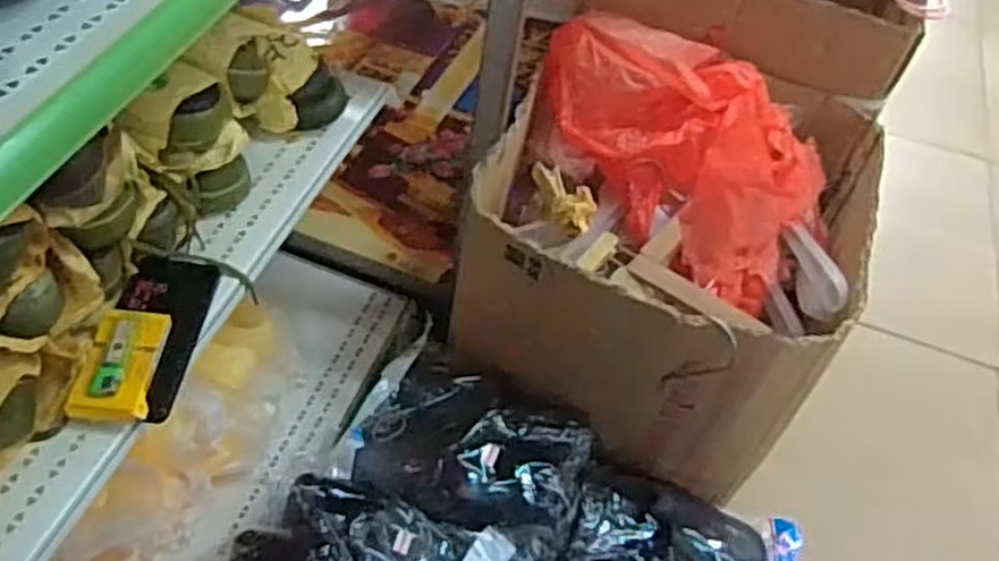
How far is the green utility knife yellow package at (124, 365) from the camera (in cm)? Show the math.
Endpoints: (133, 310), (102, 422)
True size ~ 9.5 cm
Size in the image = sqrt((133 - 102)**2 + (422 - 310)**2) = 116 px
Focal length ~ 860 px
Distance from the camera = focal length * true size / size in the image = 860 * 9.5 / 116 = 70.4 cm
